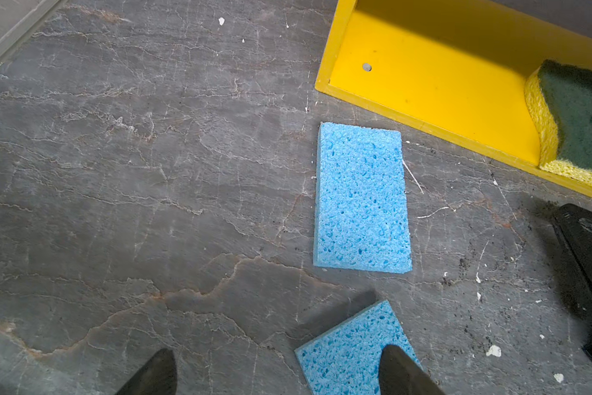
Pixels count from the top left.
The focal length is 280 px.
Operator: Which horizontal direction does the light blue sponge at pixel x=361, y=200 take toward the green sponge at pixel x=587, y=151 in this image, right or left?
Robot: right
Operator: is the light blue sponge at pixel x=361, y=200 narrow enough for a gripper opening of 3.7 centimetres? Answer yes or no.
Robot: No
